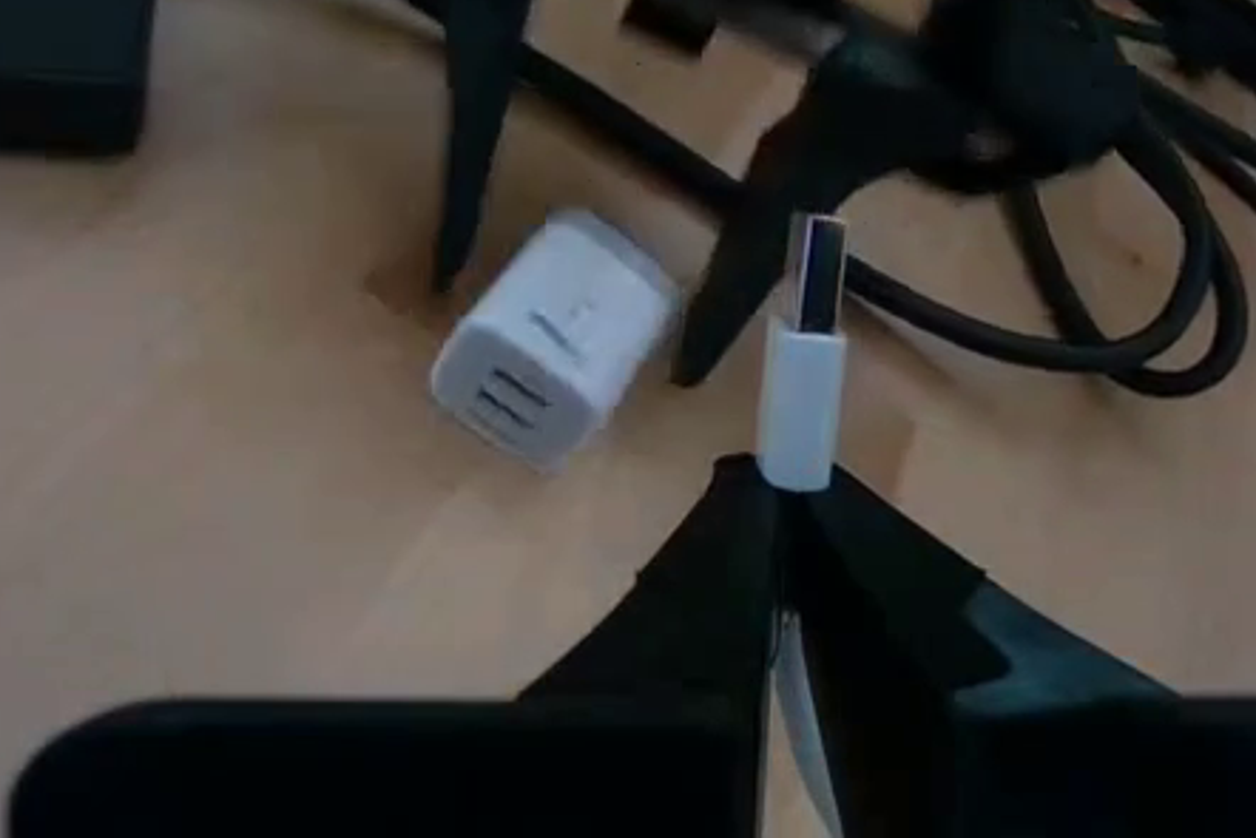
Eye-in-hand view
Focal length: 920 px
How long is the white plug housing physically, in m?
0.016 m
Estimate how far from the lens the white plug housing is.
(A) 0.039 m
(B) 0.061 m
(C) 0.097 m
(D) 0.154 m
(C)
